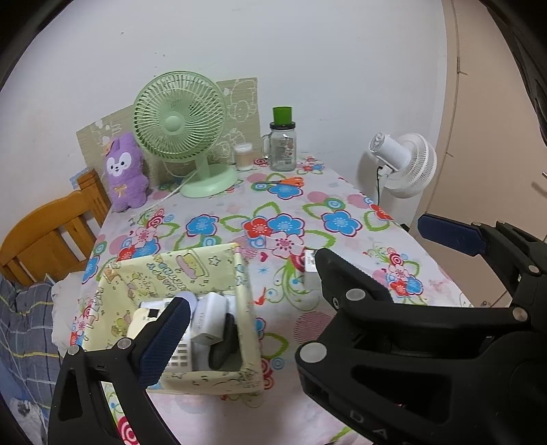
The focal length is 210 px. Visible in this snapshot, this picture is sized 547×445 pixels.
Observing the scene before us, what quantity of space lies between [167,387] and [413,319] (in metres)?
0.182

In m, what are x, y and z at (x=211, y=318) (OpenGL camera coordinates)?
(-0.073, -0.090, -0.221)

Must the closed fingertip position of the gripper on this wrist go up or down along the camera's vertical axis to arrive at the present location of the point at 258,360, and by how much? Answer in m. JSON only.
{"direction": "down", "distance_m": 0.069}

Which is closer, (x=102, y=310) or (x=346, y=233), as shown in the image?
(x=102, y=310)

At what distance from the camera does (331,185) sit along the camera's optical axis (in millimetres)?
529

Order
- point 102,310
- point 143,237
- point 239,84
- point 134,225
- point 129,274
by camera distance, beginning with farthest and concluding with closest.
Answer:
point 239,84 > point 134,225 > point 143,237 > point 129,274 > point 102,310

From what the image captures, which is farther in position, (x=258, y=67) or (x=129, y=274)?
(x=258, y=67)

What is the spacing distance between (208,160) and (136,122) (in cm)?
30.9

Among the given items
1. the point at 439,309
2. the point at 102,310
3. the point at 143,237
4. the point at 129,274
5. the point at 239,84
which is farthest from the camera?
the point at 239,84

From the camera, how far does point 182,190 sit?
537 mm

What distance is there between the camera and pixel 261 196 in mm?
499

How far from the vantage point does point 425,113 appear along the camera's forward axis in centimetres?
74.8

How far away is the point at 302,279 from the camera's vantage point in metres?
0.319

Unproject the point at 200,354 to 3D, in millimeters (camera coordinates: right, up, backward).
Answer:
(-94, -145, -224)

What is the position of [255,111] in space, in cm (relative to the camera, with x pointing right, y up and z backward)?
(-6.4, 40.5, -57.7)

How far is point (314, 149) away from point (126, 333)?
0.786 m

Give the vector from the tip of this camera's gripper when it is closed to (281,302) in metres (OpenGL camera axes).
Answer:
(0.009, -0.056, -0.162)

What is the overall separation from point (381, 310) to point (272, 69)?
0.703m

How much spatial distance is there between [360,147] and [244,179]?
1.823 feet

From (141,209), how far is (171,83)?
0.355 metres

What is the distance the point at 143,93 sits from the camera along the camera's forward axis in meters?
0.289

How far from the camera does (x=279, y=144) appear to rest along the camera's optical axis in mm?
542

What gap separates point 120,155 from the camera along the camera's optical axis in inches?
17.29

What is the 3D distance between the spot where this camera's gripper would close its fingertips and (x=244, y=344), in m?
0.064

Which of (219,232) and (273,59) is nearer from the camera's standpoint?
(219,232)

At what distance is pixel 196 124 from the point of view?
361mm

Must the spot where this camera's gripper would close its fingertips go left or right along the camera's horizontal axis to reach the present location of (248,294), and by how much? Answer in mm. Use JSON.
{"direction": "left", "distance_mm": 27}
